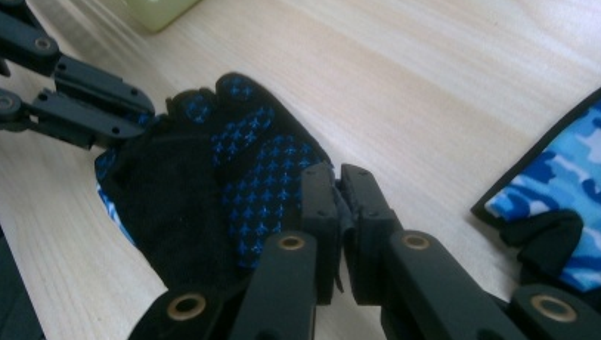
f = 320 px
Along the camera's viewing axis, the point at column 414, row 14 is sixteen centimetres out.
Of the two, the point at column 598, row 120 and the point at column 381, row 8, the farther is the point at column 381, row 8.
In camera coordinates, the point at column 98, row 169 has a depth of fourteen centimetres.
Between the point at column 250, row 11 and the point at column 263, row 194, the lens is nearest to the point at column 263, row 194.
The distance between the lens and the point at column 234, row 18 is nineteen centimetres.
